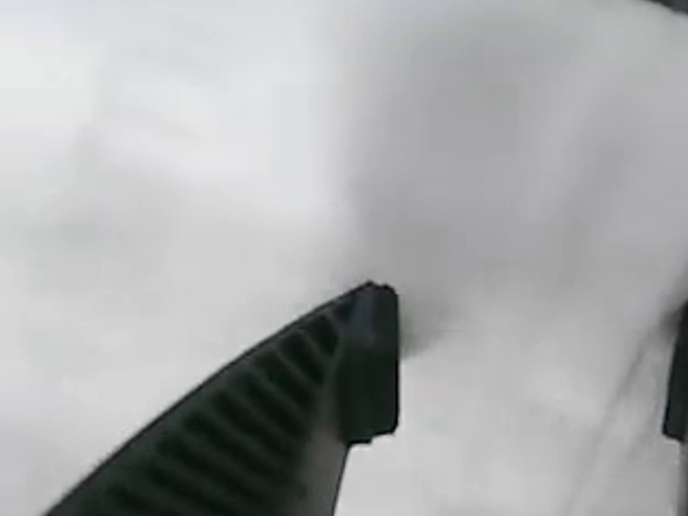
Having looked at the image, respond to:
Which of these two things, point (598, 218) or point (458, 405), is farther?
point (458, 405)

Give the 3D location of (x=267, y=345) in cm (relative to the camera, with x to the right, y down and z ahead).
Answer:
(-0.8, 1.0, 11.5)

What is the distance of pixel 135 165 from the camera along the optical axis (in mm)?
123

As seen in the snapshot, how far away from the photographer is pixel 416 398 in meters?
0.134

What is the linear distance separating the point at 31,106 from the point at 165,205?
1.9 centimetres

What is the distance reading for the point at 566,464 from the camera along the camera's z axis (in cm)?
13.7

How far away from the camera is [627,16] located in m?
0.104

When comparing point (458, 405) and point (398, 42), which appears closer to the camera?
point (398, 42)

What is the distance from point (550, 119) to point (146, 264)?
0.054 m

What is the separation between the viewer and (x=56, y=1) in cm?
11.3

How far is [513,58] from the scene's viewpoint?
108 mm

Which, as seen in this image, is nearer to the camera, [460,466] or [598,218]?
[598,218]

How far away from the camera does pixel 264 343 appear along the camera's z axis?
0.115 metres

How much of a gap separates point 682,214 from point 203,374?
6.5 cm

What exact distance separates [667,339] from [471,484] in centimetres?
3.6

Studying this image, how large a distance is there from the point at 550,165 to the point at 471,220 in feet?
0.042

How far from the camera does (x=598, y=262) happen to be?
0.115m

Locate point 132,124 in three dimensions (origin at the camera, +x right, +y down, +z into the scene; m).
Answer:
(-0.025, -0.016, 0.121)

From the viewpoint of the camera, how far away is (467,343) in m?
0.128

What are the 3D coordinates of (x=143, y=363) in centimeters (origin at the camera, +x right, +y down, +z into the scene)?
(-2.6, 1.3, 13.6)
